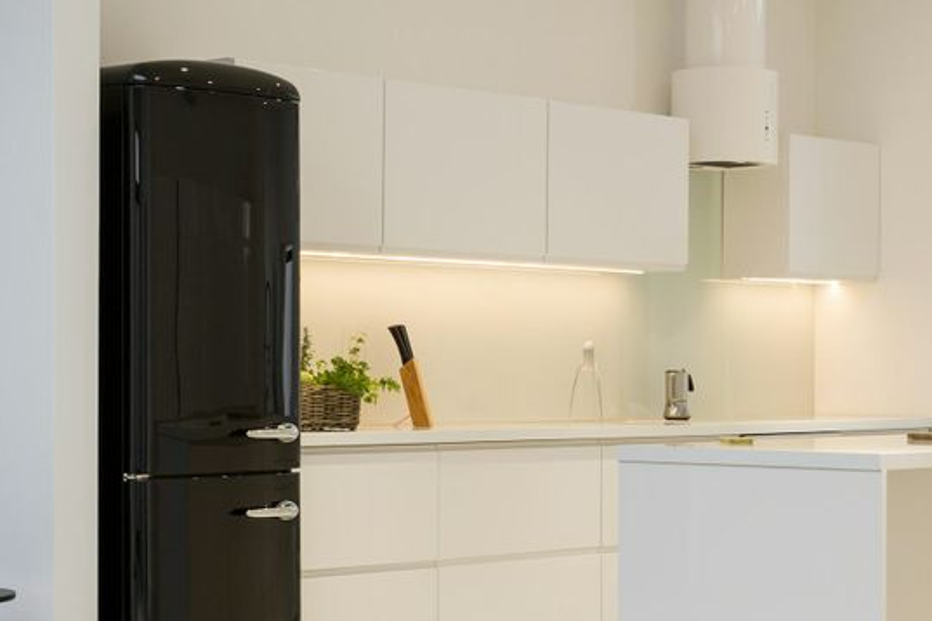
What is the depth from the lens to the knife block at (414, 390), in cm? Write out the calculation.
Edge pixels: (406, 362), (423, 429)
Physical size parallel to the image plane ≈ 22.7 cm
Size in pixels = √((423 - 406)² + (429 - 362)²) = 69 px
Focal length ≈ 1940 px
Distance from the camera = focal length · physical size / size in pixels = 1940 · 22.7 / 69 = 638.2 cm
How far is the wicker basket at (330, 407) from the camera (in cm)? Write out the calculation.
Edge pixels: (300, 407), (361, 407)
Physical size parallel to the image plane ≈ 18.9 cm
Size in pixels = 361 - 300 = 61 px
Distance from the camera = focal length · physical size / size in pixels = 1940 · 18.9 / 61 = 601.1 cm
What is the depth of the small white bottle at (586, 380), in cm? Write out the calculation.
Edge pixels: (587, 340), (587, 418)
Physical size parallel to the image plane ≈ 30.0 cm
Size in pixels = 418 - 340 = 78 px
Distance from the camera = focal length · physical size / size in pixels = 1940 · 30.0 / 78 = 746.2 cm
